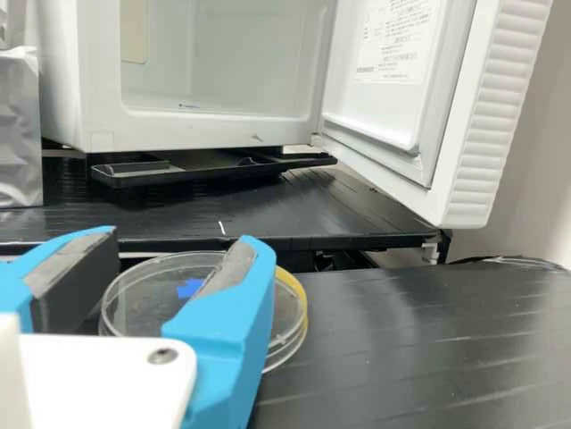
1. Determine whether the point at (x=368, y=411) or the point at (x=136, y=178) is closer to the camera.
The point at (x=368, y=411).
2. What's the camera depth reading for the point at (x=197, y=70)? Use meters. No need to be exact.
About 0.66 metres.
3. Find which of the point at (x=374, y=390) and the point at (x=364, y=252) lies farther from the camera.
The point at (x=364, y=252).
4. Of the point at (x=277, y=160) and the point at (x=292, y=248), which is a longer way from the camera?
The point at (x=277, y=160).
5. The point at (x=197, y=70) to the point at (x=136, y=178), how far? Use meters. No need to be exact.
About 0.40 metres.
6. distance the point at (x=374, y=390) and the point at (x=277, y=160)
Use meters. No need to be exact.
About 0.38 metres.
